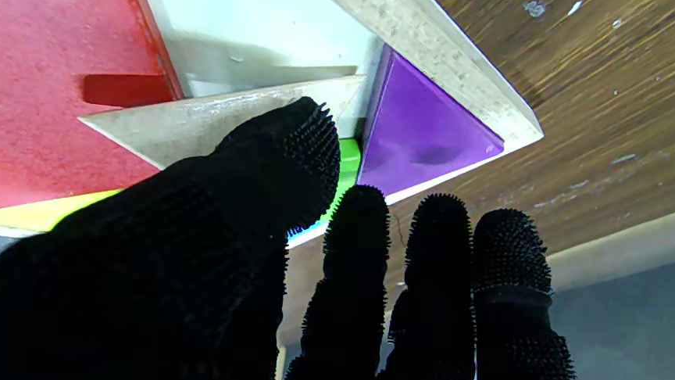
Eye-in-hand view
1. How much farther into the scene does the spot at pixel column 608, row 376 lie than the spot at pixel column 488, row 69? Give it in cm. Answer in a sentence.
Compared with the spot at pixel column 488, row 69, the spot at pixel column 608, row 376 is farther from the lens by 25.3 cm.
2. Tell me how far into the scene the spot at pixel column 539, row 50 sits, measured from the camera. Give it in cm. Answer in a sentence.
The camera sees the spot at pixel column 539, row 50 at a depth of 11.8 cm.
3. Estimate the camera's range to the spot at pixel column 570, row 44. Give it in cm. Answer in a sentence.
The depth of the spot at pixel column 570, row 44 is 11.7 cm.
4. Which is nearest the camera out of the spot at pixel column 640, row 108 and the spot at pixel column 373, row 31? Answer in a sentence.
Of the spot at pixel column 640, row 108 and the spot at pixel column 373, row 31, nearest the camera position is the spot at pixel column 373, row 31.
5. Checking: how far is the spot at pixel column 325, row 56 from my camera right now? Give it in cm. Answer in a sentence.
The spot at pixel column 325, row 56 sits 10.2 cm from the camera.
